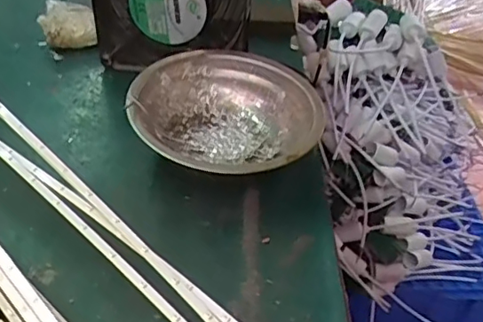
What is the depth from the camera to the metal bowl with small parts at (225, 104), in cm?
39.0
